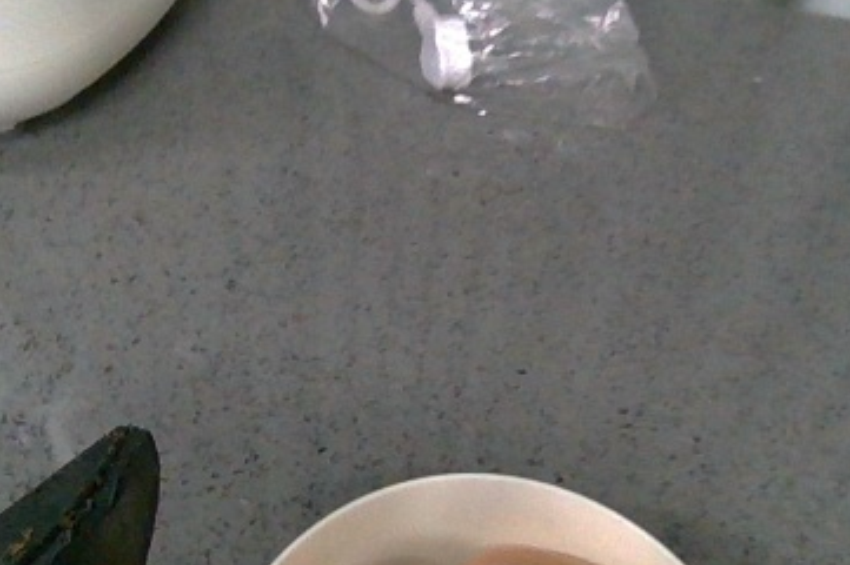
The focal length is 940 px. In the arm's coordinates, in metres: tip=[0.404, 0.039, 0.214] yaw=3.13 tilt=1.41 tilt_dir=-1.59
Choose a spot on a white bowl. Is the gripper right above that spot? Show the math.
White bowl: pixel (403, 537)
Where the gripper would land: below the image
Gap right in the image ≈ -0.014 m
Gap up in the image ≈ 0.068 m
Image right, in the arm's axes = (cos(yaw), sin(yaw)) = (cos(3.13), sin(3.13)) = (-1.000, 0.012)
Image up, in the arm's axes = (-sin(yaw), cos(yaw)) = (-0.012, -1.000)
Move = gap right × image right + gap up × image up = -0.014 × (-1.000, 0.012) + 0.068 × (-0.012, -1.000) = (0.013, -0.068) m
New position = tip + move = (0.404, 0.039) + (0.013, -0.068) = (0.417, -0.029) m
Distance to move = √(0.013² + (-0.068)²) = 0.069 m
Lined up (within 0.02 m)? 0.069 ≥ 0.02, so no
